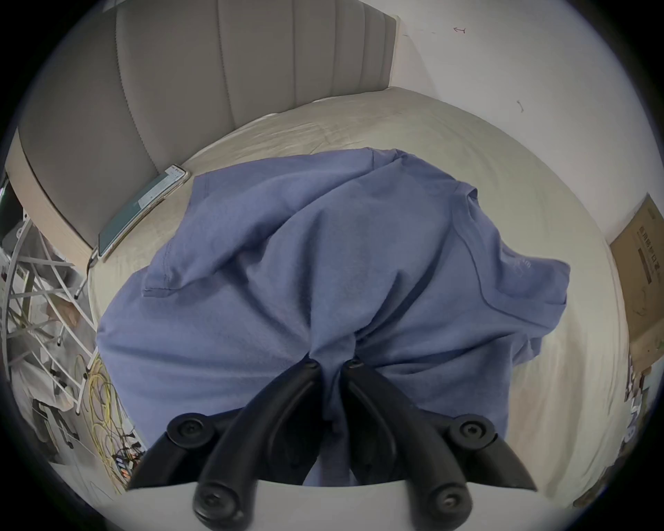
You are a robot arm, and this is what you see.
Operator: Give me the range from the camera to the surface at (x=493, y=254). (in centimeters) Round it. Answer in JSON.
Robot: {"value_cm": 13}
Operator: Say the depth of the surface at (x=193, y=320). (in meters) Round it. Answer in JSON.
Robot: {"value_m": 0.11}
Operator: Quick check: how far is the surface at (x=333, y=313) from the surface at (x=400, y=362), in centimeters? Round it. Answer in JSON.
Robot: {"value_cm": 5}
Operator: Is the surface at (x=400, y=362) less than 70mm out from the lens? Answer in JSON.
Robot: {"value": false}
